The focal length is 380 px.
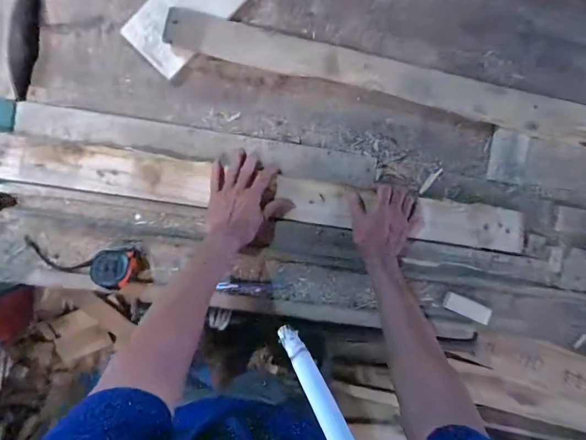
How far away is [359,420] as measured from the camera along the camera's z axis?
907mm

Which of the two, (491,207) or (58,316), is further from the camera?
(58,316)

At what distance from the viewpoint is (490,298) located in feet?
2.391

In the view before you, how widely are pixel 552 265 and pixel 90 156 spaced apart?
0.864 m

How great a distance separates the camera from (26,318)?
3.959 feet

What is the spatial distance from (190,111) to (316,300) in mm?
412

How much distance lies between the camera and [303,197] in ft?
2.260

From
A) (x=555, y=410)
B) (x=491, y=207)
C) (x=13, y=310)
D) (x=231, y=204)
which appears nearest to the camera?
(x=231, y=204)

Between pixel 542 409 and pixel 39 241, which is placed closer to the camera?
pixel 39 241

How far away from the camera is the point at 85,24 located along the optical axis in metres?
0.664

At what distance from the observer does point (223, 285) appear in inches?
25.82

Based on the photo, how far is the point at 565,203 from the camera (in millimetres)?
800

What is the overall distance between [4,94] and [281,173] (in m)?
0.498

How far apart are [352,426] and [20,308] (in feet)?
3.481

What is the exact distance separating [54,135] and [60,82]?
0.330 ft

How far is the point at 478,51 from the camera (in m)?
0.695

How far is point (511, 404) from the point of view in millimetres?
934

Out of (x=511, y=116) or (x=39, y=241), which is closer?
(x=39, y=241)

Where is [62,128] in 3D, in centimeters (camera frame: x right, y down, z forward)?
(-40.1, -15.9, 66.4)

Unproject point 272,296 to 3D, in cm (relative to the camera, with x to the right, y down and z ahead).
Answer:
(-3.7, 13.7, 68.0)

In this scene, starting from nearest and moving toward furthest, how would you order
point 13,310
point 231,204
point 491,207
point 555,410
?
point 231,204 → point 491,207 → point 555,410 → point 13,310

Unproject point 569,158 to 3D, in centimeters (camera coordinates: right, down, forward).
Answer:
(54.4, -12.1, 75.0)

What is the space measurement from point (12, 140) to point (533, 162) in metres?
0.952
